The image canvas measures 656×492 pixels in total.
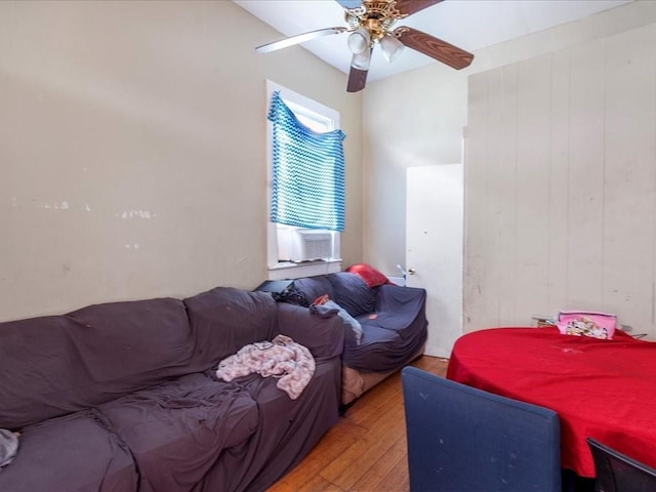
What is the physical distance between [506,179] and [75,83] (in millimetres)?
2657

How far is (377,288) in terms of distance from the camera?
3.67 metres

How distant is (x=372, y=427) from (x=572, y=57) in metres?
2.62

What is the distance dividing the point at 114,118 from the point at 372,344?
2.30m

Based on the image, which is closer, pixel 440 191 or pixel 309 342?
pixel 309 342

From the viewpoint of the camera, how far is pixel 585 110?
1.95 meters

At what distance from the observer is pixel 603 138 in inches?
74.8

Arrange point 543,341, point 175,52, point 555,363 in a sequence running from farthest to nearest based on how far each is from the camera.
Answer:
1. point 175,52
2. point 543,341
3. point 555,363

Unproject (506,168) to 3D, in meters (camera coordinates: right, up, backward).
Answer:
(1.19, 0.51, -2.22)

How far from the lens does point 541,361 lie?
4.42 ft

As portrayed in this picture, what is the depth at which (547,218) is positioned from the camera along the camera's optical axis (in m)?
2.08

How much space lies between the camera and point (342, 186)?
3.75 m

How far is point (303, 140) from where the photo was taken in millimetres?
3211

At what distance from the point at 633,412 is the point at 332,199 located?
116 inches

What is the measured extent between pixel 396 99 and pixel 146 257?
3.18 metres

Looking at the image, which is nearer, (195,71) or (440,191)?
(195,71)

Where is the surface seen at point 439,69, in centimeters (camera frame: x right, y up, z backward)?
(119, 190, -359)

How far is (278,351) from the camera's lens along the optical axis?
216 centimetres

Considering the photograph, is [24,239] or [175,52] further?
[175,52]

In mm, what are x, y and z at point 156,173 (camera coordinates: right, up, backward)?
(-1133, 477, -2211)

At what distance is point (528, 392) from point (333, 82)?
3544 millimetres

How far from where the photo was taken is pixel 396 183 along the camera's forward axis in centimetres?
397

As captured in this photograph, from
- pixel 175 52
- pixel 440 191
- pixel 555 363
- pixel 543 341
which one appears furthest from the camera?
pixel 440 191
